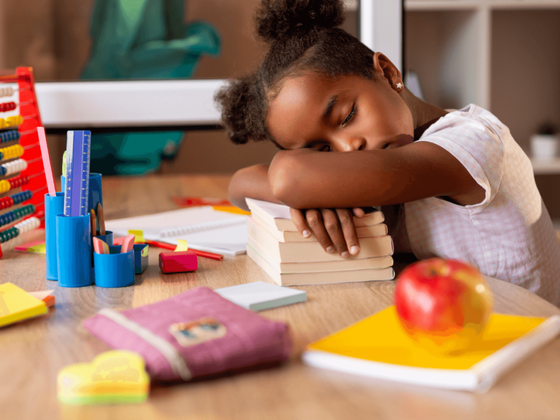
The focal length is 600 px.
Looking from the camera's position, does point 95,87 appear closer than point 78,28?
Yes

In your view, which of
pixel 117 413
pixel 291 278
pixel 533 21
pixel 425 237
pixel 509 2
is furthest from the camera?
pixel 533 21

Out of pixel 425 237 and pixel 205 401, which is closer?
pixel 205 401

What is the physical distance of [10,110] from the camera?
1003 mm

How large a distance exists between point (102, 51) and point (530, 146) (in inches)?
57.3

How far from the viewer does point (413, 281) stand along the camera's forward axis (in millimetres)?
465

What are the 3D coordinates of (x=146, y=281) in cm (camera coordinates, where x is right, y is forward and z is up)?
(-16, 71, -9)

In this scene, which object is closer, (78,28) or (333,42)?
(333,42)

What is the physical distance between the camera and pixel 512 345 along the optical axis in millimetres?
461

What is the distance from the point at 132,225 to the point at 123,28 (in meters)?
0.68

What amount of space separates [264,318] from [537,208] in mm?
555

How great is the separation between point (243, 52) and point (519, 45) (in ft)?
3.87

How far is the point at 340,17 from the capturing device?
0.96 metres

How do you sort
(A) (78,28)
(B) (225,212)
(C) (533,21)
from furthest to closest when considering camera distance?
(C) (533,21) > (A) (78,28) > (B) (225,212)

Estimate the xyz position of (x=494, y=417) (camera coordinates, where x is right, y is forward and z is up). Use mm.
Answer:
(132, 373, -128)

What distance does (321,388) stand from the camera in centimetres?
42

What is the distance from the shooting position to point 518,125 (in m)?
2.18

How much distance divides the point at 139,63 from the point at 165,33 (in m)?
0.10

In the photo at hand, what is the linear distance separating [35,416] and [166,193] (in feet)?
3.42

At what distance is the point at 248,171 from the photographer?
1.01 metres

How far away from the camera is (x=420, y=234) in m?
0.84

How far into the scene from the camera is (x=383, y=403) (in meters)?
0.40

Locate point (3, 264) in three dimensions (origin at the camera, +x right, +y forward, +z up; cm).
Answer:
(-38, 82, -7)
